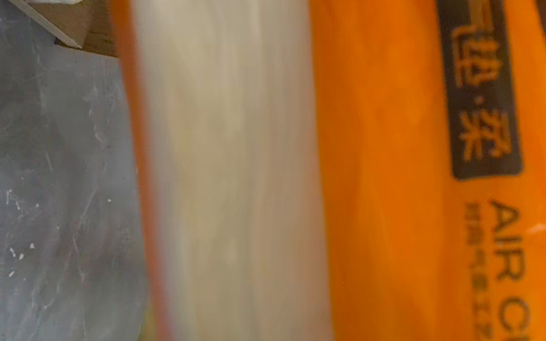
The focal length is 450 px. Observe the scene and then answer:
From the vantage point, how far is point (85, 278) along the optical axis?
1.665 feet

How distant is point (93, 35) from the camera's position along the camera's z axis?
374 millimetres

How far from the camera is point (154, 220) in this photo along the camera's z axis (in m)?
0.069

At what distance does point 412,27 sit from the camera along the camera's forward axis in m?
0.061

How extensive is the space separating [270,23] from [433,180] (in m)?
0.031

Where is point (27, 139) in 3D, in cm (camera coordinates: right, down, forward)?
(-17.4, -2.2, 36.5)

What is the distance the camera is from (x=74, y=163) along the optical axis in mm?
439

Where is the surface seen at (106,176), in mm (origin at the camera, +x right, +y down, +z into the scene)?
(-167, 5, 509)

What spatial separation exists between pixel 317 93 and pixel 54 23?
12.65 inches

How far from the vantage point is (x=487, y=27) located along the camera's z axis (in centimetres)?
5.9

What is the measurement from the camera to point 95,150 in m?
0.473

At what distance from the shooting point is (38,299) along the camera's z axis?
0.425m

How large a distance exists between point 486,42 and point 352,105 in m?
0.021

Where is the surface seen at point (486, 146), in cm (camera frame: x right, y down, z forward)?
(3.1, -0.3, 6.0)

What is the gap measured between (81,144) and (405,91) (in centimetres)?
42.7

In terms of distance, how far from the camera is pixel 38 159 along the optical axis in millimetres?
384
